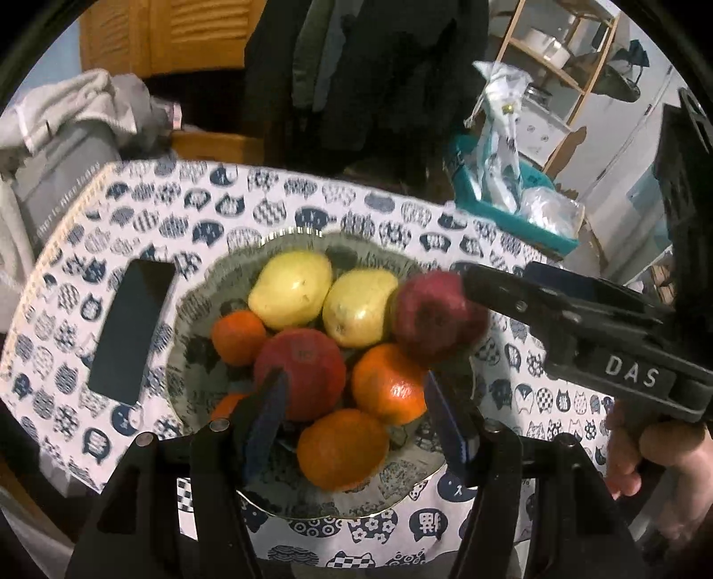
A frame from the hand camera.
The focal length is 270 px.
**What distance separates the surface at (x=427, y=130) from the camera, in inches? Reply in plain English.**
The depth of the surface at (x=427, y=130) is 19.2 inches.

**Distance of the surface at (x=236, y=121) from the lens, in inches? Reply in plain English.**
In camera coordinates, the surface at (x=236, y=121) has a depth of 23.6 inches.

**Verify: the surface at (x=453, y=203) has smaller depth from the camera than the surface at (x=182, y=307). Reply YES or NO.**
NO

